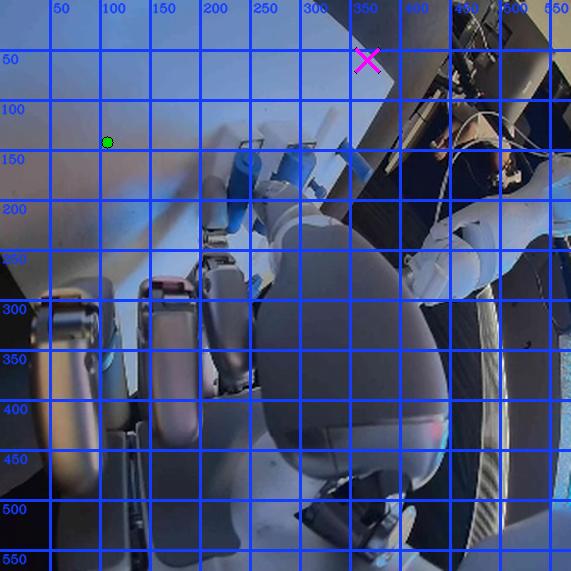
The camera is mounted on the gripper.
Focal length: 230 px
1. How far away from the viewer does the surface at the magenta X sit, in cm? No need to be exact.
16cm
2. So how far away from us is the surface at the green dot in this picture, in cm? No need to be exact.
6cm
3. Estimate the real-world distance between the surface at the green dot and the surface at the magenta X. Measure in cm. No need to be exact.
21cm
